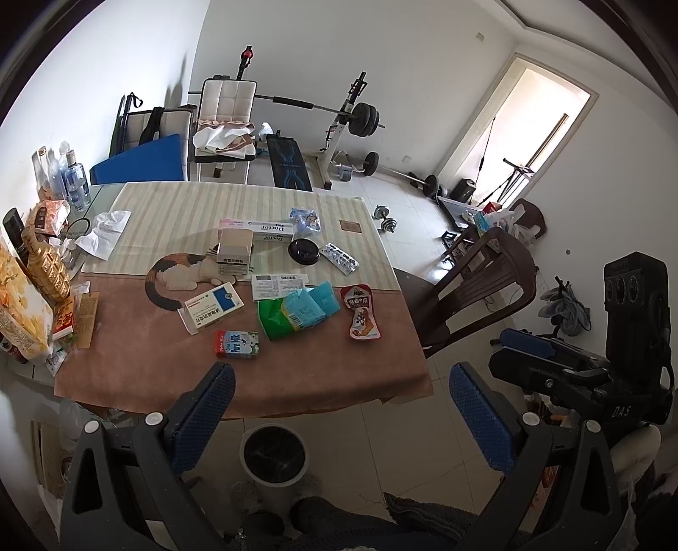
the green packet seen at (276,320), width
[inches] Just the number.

3.3

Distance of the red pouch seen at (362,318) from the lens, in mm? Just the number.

633

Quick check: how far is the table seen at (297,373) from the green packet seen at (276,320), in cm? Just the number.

11.6

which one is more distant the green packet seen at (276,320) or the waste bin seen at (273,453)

waste bin

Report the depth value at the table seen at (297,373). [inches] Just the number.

19.9

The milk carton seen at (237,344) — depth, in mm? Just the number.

464

